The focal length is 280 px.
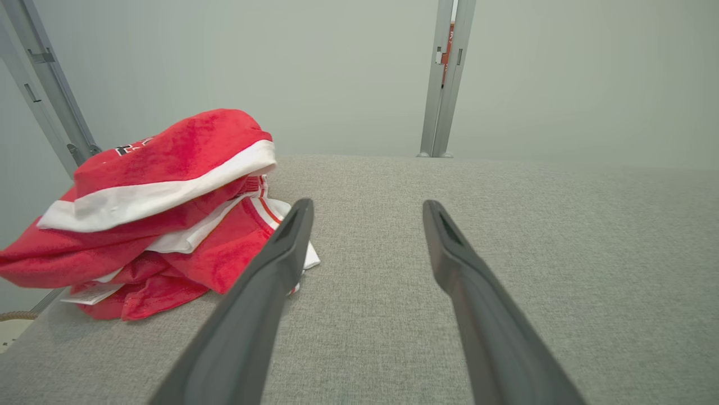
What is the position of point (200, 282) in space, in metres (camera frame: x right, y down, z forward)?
(-0.120, 0.067, 0.204)

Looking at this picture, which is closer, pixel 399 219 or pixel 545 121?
pixel 399 219

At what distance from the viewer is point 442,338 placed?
0.623ft

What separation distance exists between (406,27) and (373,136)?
0.266m

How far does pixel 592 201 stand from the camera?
0.327 meters

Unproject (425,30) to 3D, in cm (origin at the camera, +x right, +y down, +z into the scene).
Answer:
(14.7, -36.2, 60.1)

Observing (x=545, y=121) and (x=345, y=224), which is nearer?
(x=345, y=224)

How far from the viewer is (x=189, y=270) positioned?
0.205 meters

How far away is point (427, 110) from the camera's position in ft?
2.283

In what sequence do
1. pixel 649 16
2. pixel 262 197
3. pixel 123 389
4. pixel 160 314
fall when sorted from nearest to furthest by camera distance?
pixel 123 389
pixel 160 314
pixel 262 197
pixel 649 16

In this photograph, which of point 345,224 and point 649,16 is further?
point 649,16

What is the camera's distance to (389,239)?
0.879ft

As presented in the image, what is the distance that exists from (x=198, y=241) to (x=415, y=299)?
173 mm

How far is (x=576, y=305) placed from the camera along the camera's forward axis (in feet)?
0.681

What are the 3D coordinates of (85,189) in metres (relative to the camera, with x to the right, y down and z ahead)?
(-0.172, -0.002, 0.164)

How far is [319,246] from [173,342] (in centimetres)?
13.1

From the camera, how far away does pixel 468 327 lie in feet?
0.225

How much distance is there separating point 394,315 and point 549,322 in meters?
0.115

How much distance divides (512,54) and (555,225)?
0.499m

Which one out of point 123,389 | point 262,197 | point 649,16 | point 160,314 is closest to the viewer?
point 123,389

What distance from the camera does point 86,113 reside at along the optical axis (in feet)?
2.472

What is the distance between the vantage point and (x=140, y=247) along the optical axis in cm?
19.7

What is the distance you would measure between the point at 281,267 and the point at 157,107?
885mm
